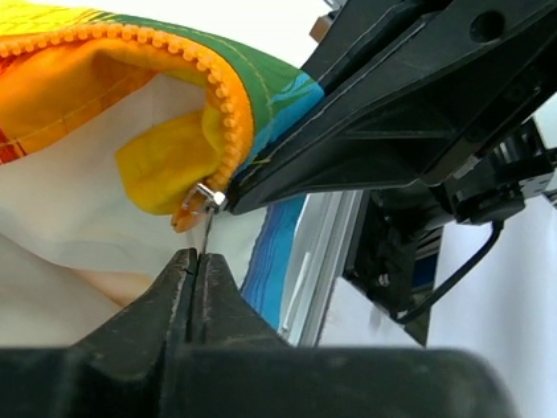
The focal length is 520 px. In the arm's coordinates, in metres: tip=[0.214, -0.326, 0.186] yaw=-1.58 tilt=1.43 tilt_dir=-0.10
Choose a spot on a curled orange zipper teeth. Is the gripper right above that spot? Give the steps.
Curled orange zipper teeth: pixel (200, 58)
Going straight down, the gripper lands at: (34, 373)
Offset right in the picture ≈ -0.027 m, ignoring height (the point only appears right of the landing spot because of the viewpoint)
Offset up in the picture ≈ 0.029 m
Picture right, in the arm's axes = (cos(yaw), sin(yaw)) = (cos(-1.58), sin(-1.58)) = (-0.009, -1.000)
Picture up, in the arm's axes = (-sin(yaw), cos(yaw)) = (1.000, -0.009)
Move = offset right × picture right + offset up × picture up = -0.027 × (-0.009, -1.000) + 0.029 × (1.000, -0.009) = (0.029, 0.027) m
Goal = tip + move = (0.214, -0.326) + (0.029, 0.027) = (0.243, -0.299) m
Length of the move = √(0.029² + 0.027²) = 0.040 m
Lined up (within 0.02 m)? 0.040 ≥ 0.02, so no
